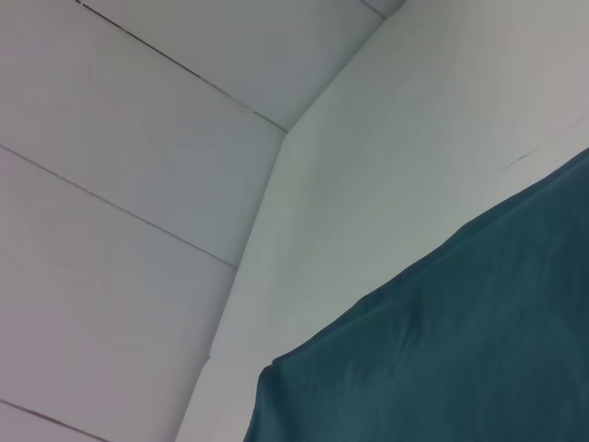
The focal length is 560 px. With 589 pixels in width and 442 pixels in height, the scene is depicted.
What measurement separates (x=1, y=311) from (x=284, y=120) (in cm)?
73.0

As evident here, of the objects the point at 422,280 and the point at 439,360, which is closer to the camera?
the point at 439,360

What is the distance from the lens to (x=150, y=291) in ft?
3.40

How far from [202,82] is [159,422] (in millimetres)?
727

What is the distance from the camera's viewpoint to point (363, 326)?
555mm

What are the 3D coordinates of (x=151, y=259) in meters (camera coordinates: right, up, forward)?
(-0.283, -0.068, 1.062)

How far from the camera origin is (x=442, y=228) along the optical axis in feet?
1.69

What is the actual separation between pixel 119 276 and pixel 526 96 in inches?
30.23

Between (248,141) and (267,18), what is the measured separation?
0.927 ft

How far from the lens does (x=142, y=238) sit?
106.6 centimetres

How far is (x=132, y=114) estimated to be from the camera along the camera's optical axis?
3.764 ft

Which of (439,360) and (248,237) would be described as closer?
(439,360)

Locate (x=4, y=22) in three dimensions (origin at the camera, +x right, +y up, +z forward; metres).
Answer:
(-0.566, 0.384, 1.074)

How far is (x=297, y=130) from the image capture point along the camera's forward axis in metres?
1.29

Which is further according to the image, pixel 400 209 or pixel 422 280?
pixel 400 209

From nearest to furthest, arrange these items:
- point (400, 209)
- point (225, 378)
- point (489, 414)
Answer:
point (489, 414)
point (400, 209)
point (225, 378)

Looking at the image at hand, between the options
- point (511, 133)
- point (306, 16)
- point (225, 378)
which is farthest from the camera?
point (306, 16)

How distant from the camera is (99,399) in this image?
3.030 ft

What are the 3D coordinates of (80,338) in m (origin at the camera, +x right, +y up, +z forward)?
(-0.369, -0.193, 0.943)

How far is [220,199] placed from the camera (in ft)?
3.91

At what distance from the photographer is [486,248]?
44.4 cm

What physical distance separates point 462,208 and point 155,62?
2.990ft

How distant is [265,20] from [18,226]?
604 millimetres
